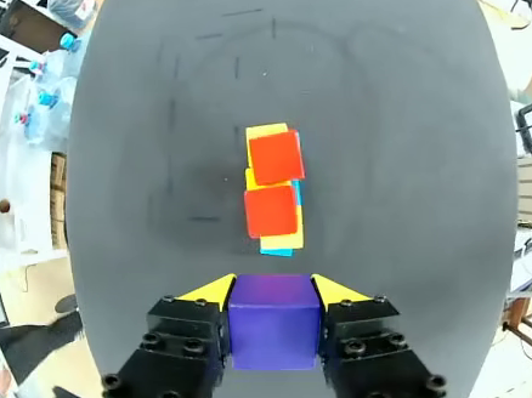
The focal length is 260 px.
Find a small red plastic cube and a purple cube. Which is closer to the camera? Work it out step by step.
Small red plastic cube: at (270, 206), depth ≈ 15.5 cm
Purple cube: at (273, 308), depth ≈ 7.7 cm
Depths: 7.7 < 15.5
Closer: purple cube
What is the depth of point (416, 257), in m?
0.251
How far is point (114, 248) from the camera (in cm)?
30.0
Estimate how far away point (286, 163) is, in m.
0.156
